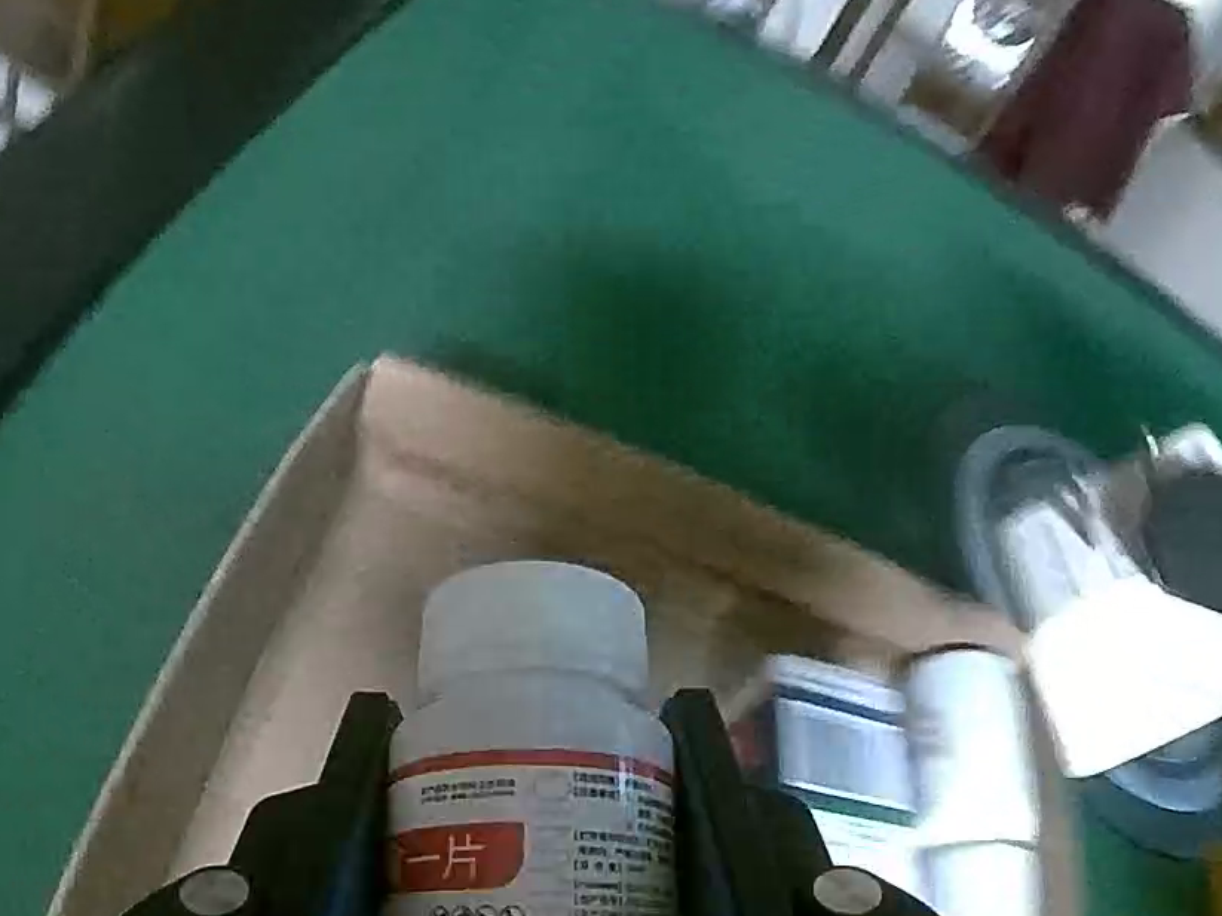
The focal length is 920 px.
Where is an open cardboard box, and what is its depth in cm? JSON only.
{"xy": [293, 587], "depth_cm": 17.9}
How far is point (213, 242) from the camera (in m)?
0.24
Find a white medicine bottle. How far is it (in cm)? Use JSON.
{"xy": [532, 826], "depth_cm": 9.0}
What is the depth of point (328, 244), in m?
0.26
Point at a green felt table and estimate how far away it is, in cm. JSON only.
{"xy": [517, 232], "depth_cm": 29.9}
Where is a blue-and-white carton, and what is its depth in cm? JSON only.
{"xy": [833, 748], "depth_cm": 16.4}
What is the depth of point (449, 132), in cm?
32.7
